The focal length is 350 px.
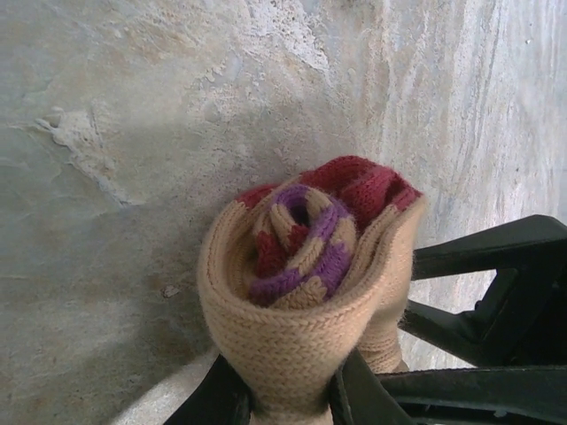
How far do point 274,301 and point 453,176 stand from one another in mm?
169

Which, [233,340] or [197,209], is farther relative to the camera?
[197,209]

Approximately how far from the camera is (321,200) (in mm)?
86

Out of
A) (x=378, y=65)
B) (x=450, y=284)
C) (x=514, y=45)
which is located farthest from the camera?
(x=514, y=45)

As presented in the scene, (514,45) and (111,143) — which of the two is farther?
(514,45)

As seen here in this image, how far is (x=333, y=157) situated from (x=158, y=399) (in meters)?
0.094

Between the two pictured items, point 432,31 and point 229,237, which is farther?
point 432,31

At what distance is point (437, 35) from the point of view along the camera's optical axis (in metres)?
0.172

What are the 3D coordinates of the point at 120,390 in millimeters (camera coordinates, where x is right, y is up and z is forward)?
(-40, -43, 84)

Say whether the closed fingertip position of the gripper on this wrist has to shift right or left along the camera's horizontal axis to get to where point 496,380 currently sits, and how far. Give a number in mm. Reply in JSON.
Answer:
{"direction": "right", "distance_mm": 47}

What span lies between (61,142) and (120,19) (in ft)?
0.100

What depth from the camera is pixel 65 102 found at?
7.0 centimetres

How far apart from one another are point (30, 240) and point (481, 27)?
250 millimetres

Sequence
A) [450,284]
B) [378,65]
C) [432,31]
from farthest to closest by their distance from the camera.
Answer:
[450,284], [432,31], [378,65]

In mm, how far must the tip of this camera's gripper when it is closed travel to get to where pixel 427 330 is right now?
71

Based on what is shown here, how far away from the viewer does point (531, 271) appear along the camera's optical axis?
0.396 ft

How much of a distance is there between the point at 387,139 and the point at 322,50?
0.168 feet

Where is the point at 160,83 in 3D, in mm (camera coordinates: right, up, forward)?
(-29, 31, 83)

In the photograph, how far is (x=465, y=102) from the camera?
202mm

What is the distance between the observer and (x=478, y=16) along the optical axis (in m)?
0.203

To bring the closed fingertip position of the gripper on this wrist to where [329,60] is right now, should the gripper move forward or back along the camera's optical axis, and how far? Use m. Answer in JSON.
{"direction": "forward", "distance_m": 0.026}

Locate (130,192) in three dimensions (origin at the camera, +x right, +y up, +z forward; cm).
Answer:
(-3.6, 0.5, 8.1)

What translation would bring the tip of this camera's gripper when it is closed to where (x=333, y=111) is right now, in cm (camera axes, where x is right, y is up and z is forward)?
(1.7, 7.0, 3.0)

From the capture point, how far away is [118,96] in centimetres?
7.7

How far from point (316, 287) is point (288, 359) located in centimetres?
1.6

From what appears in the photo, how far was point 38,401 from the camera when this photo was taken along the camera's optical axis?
73 millimetres

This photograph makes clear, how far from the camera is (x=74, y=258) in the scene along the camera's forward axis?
7.5cm
